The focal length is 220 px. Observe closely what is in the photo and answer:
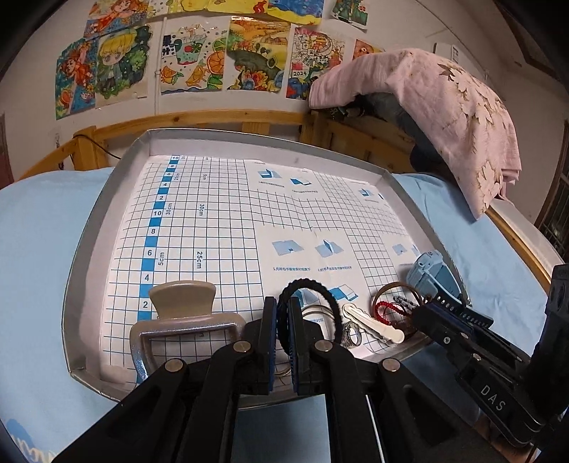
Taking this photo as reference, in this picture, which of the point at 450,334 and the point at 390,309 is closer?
the point at 450,334

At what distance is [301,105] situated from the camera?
0.86 m

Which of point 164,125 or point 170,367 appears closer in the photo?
point 170,367

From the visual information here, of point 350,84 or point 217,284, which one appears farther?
point 350,84

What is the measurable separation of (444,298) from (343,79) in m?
0.78

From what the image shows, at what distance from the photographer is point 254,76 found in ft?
2.33

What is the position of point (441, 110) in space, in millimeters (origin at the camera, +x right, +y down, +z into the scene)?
(345, -296, 304)

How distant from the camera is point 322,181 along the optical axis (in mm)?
276

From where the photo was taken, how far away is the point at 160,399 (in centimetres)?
4.8

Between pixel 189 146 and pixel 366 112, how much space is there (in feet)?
2.26

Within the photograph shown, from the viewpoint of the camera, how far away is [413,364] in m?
0.14

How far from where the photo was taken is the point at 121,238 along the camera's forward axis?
0.14 m

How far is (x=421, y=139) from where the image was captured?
393 millimetres

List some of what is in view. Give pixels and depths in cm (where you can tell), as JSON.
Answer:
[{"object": "grey tray", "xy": [85, 246]}, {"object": "black hair tie", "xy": [313, 287]}, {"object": "white clip", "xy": [370, 324], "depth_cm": 15.7}, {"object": "pink blanket", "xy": [445, 107], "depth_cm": 29.6}, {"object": "red cord bracelet", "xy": [388, 306]}, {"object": "wooden bed rail", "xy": [213, 119], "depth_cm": 75.5}]

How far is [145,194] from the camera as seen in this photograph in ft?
0.56

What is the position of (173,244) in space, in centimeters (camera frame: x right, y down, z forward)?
(-8.2, -0.3, 15.1)

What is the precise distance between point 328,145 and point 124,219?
939 mm

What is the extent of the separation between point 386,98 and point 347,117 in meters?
0.31
